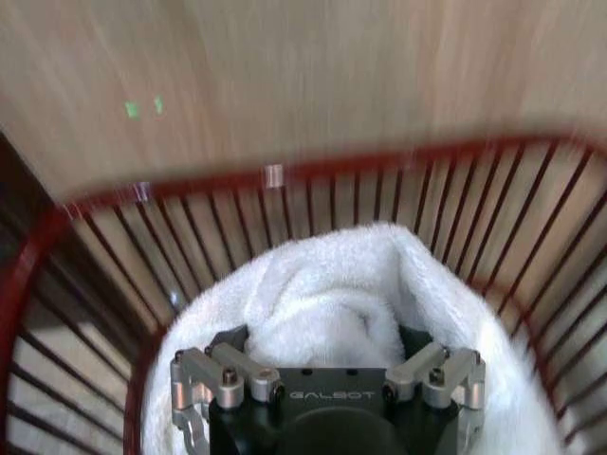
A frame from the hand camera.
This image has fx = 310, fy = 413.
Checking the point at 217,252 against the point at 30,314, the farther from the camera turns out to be the point at 217,252.
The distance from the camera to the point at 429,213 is 26.4 centimeters.
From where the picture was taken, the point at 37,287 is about 22.0 centimeters away.
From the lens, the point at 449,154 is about 22.5 centimeters away.
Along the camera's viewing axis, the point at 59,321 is 23.4 centimeters out.
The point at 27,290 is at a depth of 21.4 centimeters.
